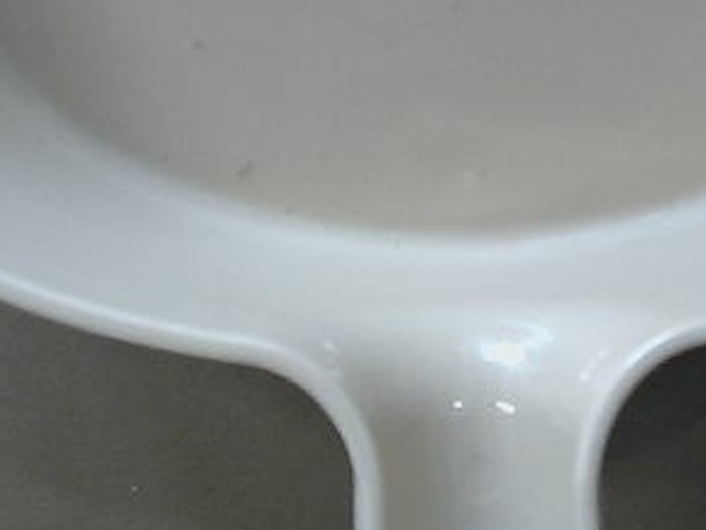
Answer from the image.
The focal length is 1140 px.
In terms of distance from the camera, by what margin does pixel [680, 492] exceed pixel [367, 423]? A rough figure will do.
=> about 3 cm
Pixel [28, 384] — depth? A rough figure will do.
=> about 21 cm
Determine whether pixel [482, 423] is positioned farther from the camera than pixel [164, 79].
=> no
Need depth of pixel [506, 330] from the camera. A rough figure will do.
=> about 18 cm
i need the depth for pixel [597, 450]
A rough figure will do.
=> about 17 cm
